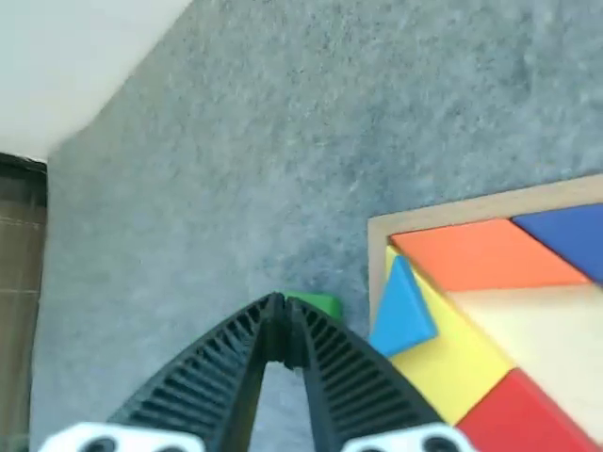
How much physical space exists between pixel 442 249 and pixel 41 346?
54.6cm

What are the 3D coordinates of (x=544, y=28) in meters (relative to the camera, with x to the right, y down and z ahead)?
(0.089, -0.076, 0.163)

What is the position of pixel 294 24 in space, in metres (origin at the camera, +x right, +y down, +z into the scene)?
(-0.011, -0.130, 0.273)

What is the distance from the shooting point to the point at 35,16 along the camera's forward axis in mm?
391

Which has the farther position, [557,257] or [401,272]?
[401,272]

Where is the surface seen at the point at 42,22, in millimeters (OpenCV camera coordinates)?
(-254, -193, 399)

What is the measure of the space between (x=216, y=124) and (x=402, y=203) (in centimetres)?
18.2

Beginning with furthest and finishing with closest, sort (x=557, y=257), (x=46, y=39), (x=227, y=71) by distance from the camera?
(x=46, y=39) > (x=227, y=71) > (x=557, y=257)

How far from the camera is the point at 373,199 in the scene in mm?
208

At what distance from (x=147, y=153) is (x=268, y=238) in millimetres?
206

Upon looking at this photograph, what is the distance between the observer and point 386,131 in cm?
20.9

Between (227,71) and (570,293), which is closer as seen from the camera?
(570,293)

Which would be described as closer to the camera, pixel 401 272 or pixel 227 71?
pixel 401 272

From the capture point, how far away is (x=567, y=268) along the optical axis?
0.14 metres

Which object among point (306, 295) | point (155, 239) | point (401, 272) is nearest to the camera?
point (401, 272)

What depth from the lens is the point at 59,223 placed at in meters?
0.56

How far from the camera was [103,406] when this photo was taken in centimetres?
38.1

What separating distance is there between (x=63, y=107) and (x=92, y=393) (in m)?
0.34

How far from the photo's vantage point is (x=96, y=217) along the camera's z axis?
46.6 cm

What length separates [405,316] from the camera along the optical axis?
0.551 ft

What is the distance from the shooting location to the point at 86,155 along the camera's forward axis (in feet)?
1.72

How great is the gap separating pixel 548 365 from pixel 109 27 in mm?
454

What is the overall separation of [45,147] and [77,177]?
0.416 feet
